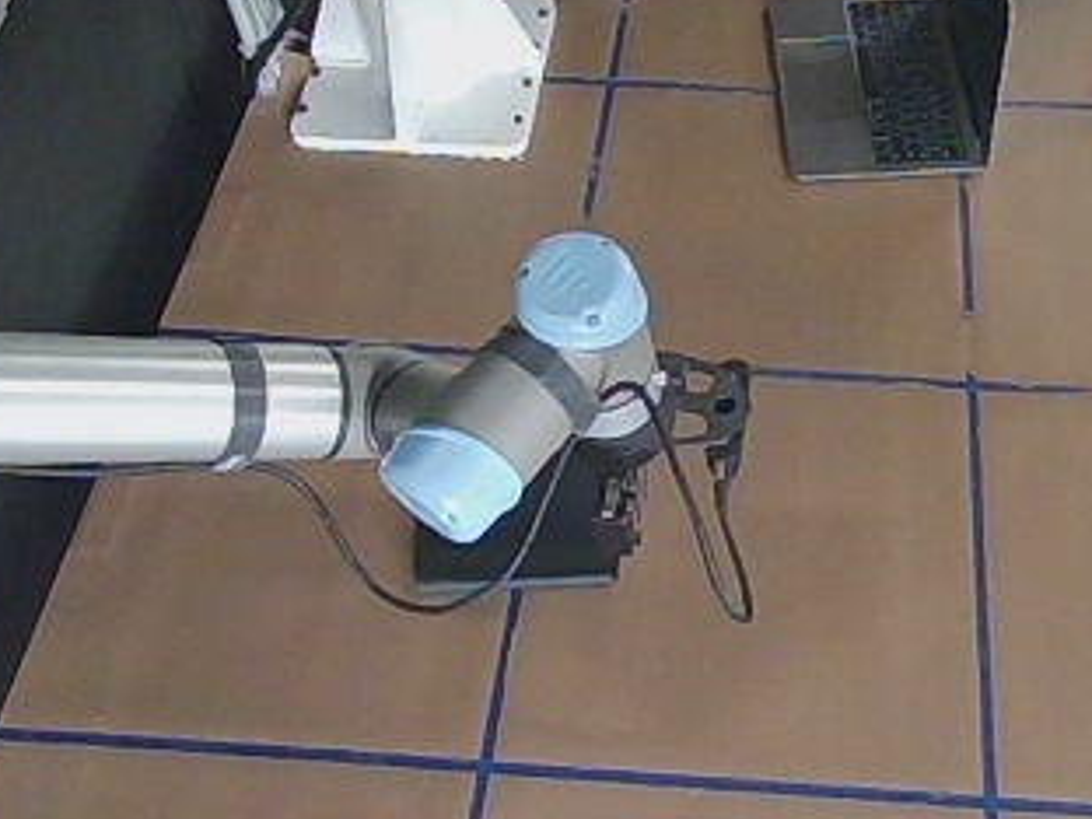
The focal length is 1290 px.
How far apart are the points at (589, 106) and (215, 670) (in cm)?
72.7
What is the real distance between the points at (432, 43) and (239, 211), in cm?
27.0
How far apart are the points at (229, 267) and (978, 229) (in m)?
0.772
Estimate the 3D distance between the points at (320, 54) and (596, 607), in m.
0.767
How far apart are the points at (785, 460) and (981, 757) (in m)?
0.318
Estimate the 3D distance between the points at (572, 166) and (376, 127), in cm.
22.2
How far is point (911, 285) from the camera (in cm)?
131.0
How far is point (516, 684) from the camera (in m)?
1.062
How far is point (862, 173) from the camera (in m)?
1.394
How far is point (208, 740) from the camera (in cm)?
103.6
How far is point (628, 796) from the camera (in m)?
1.008
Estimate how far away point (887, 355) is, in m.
1.259
